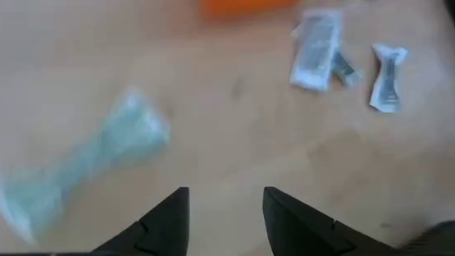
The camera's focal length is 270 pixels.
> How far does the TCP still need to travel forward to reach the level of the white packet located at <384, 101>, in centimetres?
around 11.4 centimeters
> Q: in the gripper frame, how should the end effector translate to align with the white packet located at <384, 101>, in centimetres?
13.7 centimeters to the right, then 2.0 centimeters up
